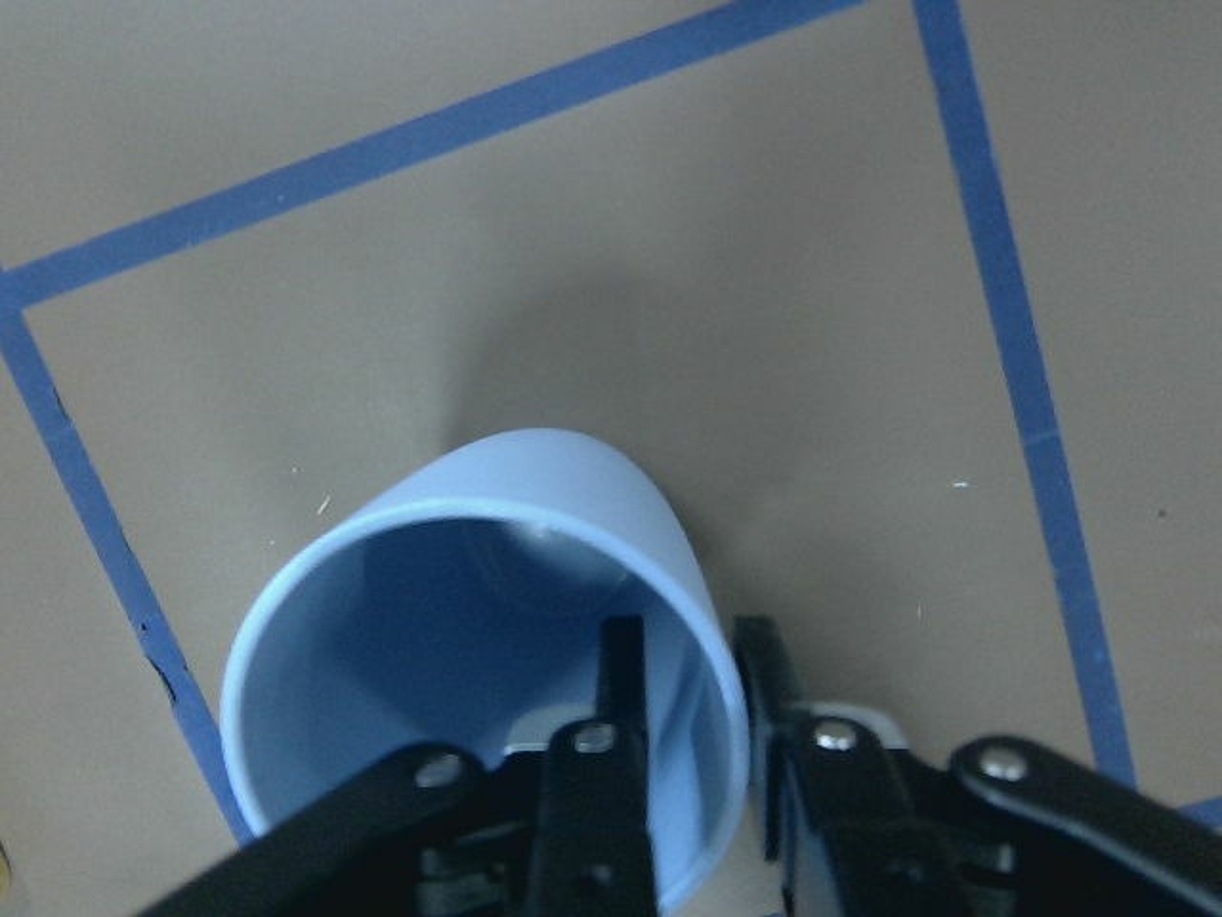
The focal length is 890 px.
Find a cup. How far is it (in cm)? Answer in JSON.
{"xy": [478, 631], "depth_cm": 21.9}
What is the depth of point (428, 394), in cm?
22.5
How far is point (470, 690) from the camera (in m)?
0.201
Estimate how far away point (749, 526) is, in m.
0.230
